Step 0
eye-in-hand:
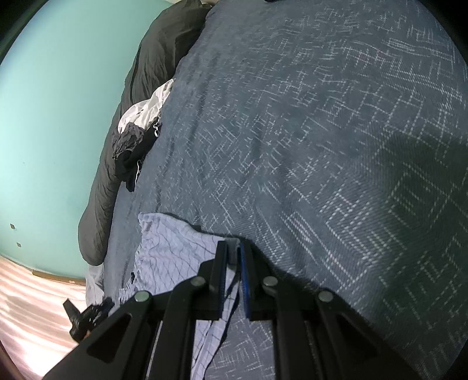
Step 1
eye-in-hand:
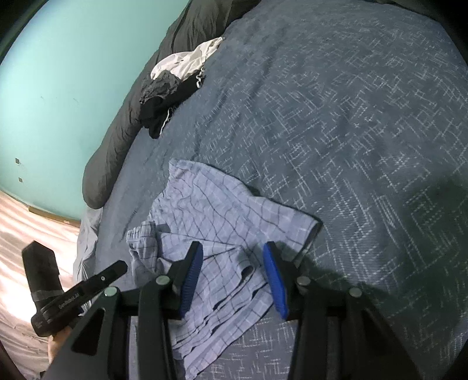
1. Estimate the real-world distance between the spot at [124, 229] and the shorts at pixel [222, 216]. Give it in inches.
16.7 inches
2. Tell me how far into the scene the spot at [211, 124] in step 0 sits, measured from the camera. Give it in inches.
It's roughly 8.0 inches from the lens.
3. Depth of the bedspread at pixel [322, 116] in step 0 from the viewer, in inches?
The camera is 3.5 inches from the bedspread at pixel [322, 116] in step 0.
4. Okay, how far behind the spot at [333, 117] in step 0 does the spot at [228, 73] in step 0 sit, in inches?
By about 4.9 inches.
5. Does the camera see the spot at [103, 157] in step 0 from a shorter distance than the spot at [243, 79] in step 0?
no
